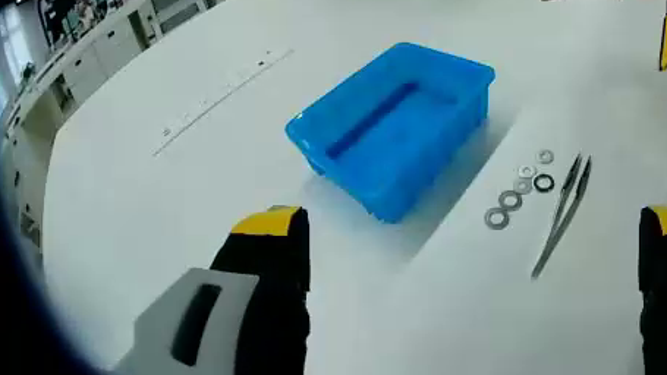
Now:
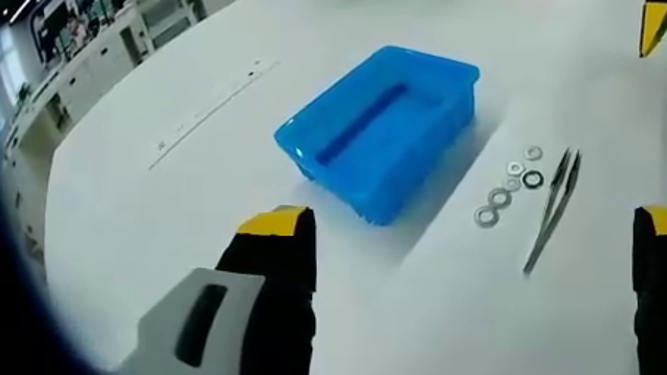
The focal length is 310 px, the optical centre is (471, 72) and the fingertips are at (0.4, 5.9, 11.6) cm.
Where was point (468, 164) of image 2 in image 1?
[479, 165]
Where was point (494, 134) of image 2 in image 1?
[506, 135]
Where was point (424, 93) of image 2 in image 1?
[438, 91]
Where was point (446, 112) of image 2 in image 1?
[460, 111]
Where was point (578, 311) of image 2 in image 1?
[583, 313]
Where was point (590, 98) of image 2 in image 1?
[602, 105]
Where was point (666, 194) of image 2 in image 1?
out of view
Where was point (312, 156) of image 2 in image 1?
[323, 150]
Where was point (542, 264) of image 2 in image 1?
[550, 266]
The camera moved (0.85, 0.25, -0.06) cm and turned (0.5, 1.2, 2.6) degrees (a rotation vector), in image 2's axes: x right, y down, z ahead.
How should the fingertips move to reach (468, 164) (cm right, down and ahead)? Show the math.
In image 1: (479, 165)
Lens distortion: small
Without the rotation = (479, 165) rotated by (-0.5, -1.2, -2.6) degrees = (477, 168)
Disparity in x = 477 - 468 = 9 px, too small to triangulate
Depth by eye ~ 26.3 cm
Right of the camera ~ -0.3 cm
Down from the camera ~ 8.1 cm
From the fingertips = (right, down, depth) - fingertips = (-0.3, 8.1, 26.3) - (0.4, 5.9, 11.6) = (-0.7, 2.2, 14.7) cm
Between the fingers? no
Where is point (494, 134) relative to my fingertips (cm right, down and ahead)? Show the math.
In image 1: (506, 135)
Lens distortion: small
Without the rotation = (506, 135) rotated by (-0.5, -1.2, -2.6) degrees = (502, 136)
Disparity in x = 502 - 494 = 8 px, too small to triangulate
Depth by eye ~ 29.3 cm
Right of the camera = (x - centre x) * depth / focal length = (494 - 471) * 29.3 / 310 = 2.2 cm
Down from the camera = (y - centre y) * depth / focal length = (134 - 72) * 29.3 / 310 = 5.9 cm
From the fingertips = (right, down, depth) - fingertips = (2.2, 5.9, 29.3) - (0.4, 5.9, 11.6) = (1.8, 0.0, 17.7) cm
Between the fingers? no
